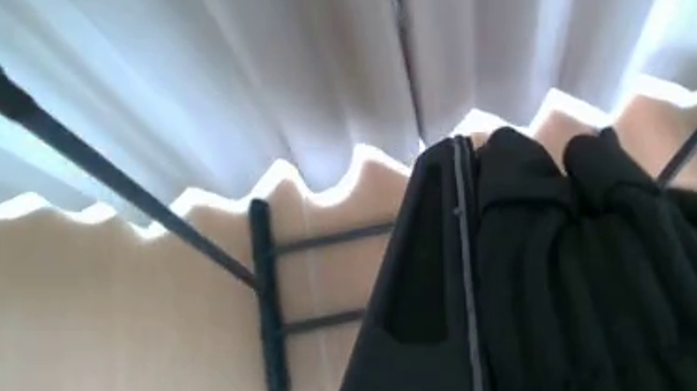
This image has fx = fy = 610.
In camera coordinates, pixel (17, 228) has a depth of 1.43 m.
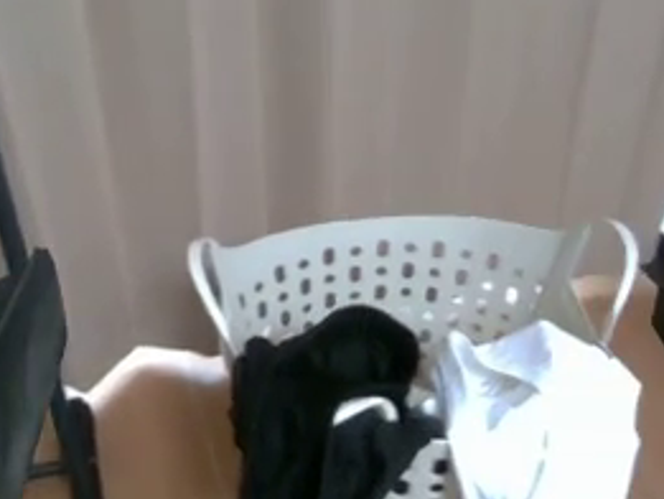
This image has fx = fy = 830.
In camera coordinates, pixel (100, 365) has a depth of 1.23 m.
